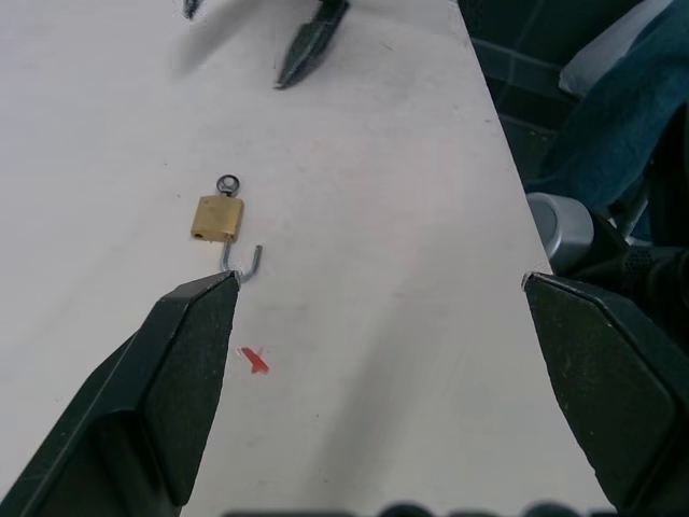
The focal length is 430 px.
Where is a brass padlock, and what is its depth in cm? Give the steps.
Position in the image: (219, 212)
Edge pixels: (199, 203), (241, 214)
Apparent span = √((241 − 199)² + (214 − 203)²) = 43 px
True span ≈ 2.3 cm
Distance from the camera = focal length × true span ÷ apparent span = 430 × 2.3 ÷ 43 = 23.0 cm
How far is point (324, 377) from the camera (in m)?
0.189
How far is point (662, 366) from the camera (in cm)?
6.3
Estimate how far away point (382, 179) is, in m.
0.251
